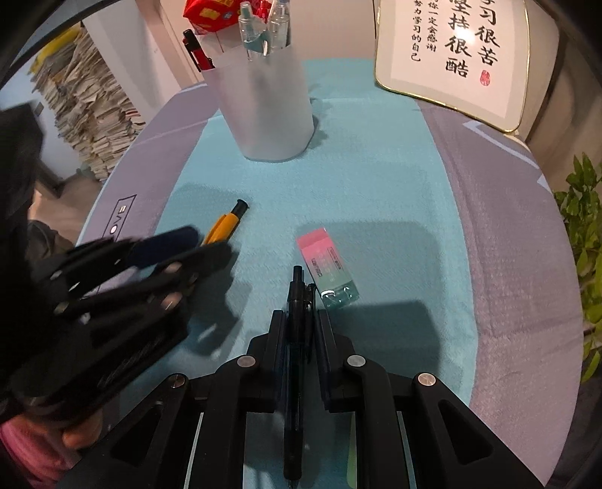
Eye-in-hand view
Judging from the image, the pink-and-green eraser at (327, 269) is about 48 millimetres long.
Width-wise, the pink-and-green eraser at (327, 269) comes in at 19 millimetres.
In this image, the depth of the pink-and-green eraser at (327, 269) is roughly 130 millimetres.
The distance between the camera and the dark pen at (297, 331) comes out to 114 millimetres.
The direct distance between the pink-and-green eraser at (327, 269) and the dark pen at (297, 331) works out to 39 millimetres.
